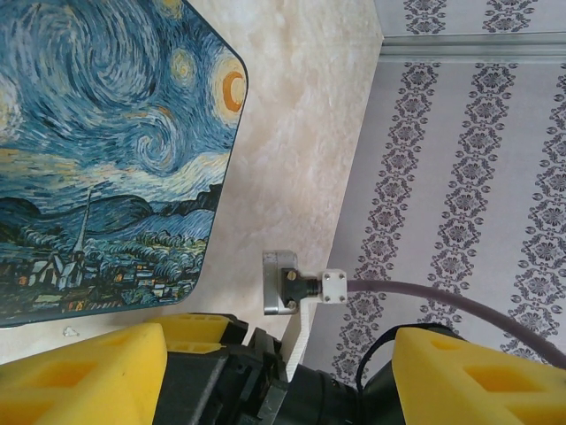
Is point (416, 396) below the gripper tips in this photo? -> yes
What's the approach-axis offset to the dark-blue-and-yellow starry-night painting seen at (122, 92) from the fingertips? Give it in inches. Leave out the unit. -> 2.3
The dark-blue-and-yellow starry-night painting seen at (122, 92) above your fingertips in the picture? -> yes
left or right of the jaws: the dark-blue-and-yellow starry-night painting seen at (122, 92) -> left
